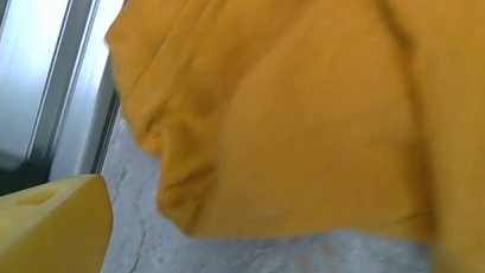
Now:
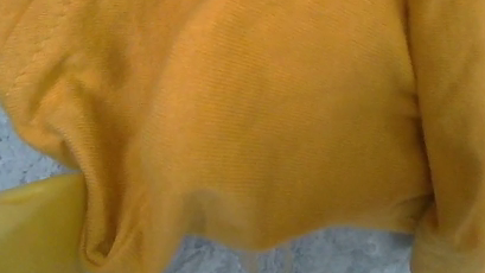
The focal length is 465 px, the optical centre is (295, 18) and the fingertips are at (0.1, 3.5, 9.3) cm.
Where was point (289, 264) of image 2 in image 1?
[334, 266]
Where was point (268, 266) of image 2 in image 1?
[317, 267]
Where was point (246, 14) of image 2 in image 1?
[288, 68]
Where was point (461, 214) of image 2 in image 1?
[459, 223]
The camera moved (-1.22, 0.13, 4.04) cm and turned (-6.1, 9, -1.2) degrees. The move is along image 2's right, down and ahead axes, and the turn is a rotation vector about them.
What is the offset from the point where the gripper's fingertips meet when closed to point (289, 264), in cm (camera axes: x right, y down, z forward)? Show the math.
Match in image 1: (334, 266)
Lens distortion: small
Without the rotation = (334, 266) rotated by (6.1, -9, 1.2) degrees = (256, 206)
Parallax in y = 206 - 264 = -58 px
Pixels from centre = 206 - 18 = 188 px
Depth = (focal length × move down - pixels from centre × move ahead) / parallax = (465 × 0.13 - 188 × 4.04) / (-58) = (60.45 - 759.52) / (-58) = -699.07 / (-58) = 12.1 cm
Right of the camera = (x - centre x) × depth / focal length = (289 - 295) × 12.1 / 465 = -0.2 cm
Down from the camera = (y - centre y) × depth / focal length = (264 - 18) × 12.1 / 465 = 6.4 cm
From the fingertips = (right, down, depth) - fingertips = (-0.2, 6.4, 12.1) - (0.1, 3.5, 9.3) = (-0.3, 2.9, 2.8) cm
Between the fingers? no
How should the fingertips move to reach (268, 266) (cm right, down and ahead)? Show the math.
Match in image 1: (317, 267)
Lens distortion: small
Without the rotation = (317, 267) rotated by (6.1, -9, 1.2) degrees = (240, 207)
Parallax in y = 207 - 266 = -59 px
Pixels from centre = 207 - 18 = 189 px
Depth = (focal length × move down - pixels from centre × move ahead) / parallax = (465 × 0.13 - 189 × 4.04) / (-59) = (60.45 - 763.56) / (-59) = -703.11 / (-59) = 11.9 cm
Right of the camera = (x - centre x) × depth / focal length = (268 - 295) × 11.9 / 465 = -0.7 cm
Down from the camera = (y - centre y) × depth / focal length = (266 - 18) × 11.9 / 465 = 6.3 cm
From the fingertips = (right, down, depth) - fingertips = (-0.7, 6.3, 11.9) - (0.1, 3.5, 9.3) = (-0.8, 2.8, 2.6) cm
Between the fingers? no
